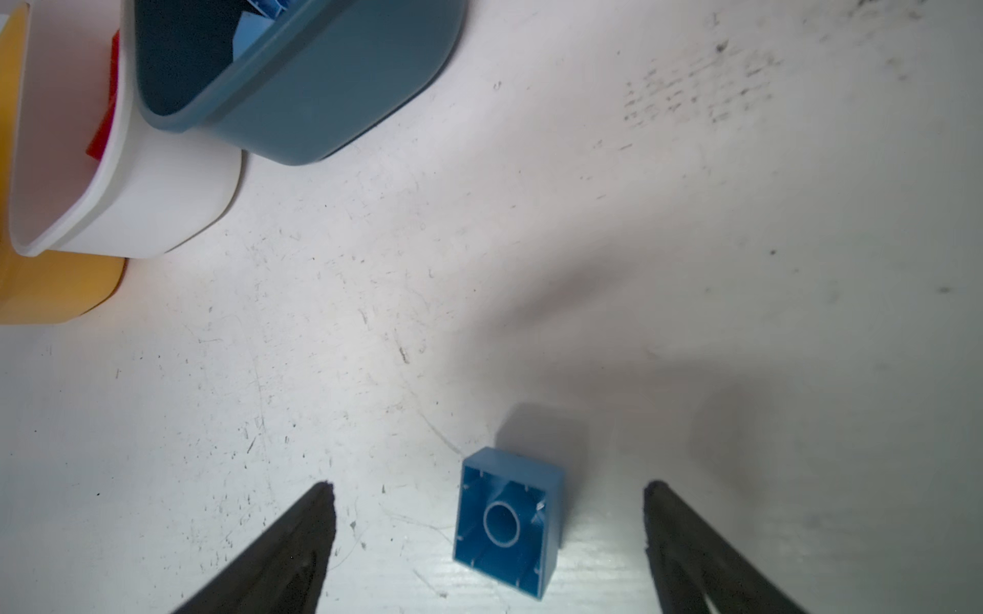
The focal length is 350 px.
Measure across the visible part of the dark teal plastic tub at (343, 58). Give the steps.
Real size ≈ 13.7 cm
Edges: (136, 82), (429, 82)
Size in the image = 429 − 136 = 293 px
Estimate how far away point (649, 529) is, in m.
0.090
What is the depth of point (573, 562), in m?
0.120
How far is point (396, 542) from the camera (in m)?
0.153
